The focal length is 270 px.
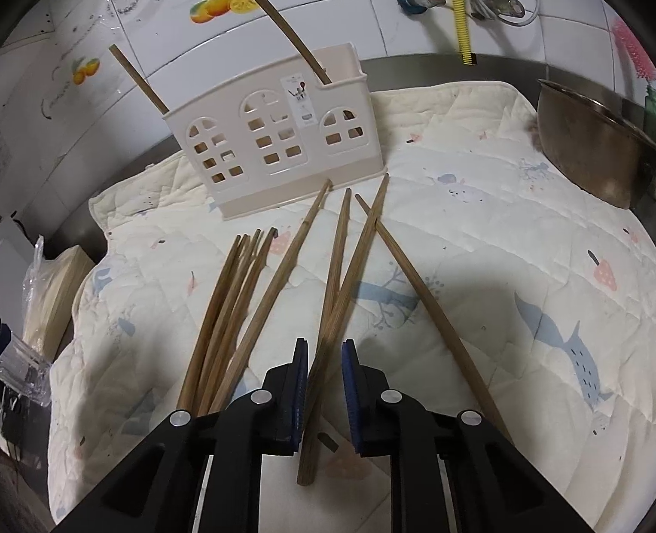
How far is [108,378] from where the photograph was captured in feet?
0.571

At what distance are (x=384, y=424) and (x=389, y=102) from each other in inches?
14.06

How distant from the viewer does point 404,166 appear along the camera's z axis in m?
0.264

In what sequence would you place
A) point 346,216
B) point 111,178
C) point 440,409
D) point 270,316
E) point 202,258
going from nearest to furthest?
point 440,409
point 270,316
point 346,216
point 202,258
point 111,178

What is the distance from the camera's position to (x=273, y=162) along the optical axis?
239mm

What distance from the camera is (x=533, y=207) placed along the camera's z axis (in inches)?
6.90

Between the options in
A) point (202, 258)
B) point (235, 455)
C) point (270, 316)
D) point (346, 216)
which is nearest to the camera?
point (235, 455)

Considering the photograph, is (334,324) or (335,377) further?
(334,324)

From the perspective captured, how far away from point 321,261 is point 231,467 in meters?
0.162

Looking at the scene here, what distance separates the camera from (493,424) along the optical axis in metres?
0.090

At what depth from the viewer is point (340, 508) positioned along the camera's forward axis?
85 millimetres

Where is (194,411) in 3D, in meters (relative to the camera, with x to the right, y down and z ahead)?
(-0.087, 0.093, 0.137)

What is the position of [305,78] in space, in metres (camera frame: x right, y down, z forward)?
(-0.018, -0.159, 0.181)

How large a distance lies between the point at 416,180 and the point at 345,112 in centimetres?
9.5

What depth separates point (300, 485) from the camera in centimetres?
9.7

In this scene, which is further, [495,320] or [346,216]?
[346,216]

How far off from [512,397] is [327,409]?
98mm

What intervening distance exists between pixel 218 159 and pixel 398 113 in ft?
0.775

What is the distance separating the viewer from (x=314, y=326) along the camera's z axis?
0.530ft

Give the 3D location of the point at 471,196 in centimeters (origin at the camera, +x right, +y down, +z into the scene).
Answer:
(12.7, -6.4, 20.5)

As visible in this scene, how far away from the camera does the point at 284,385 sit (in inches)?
3.31

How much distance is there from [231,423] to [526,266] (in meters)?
0.188

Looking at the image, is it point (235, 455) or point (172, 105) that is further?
point (172, 105)
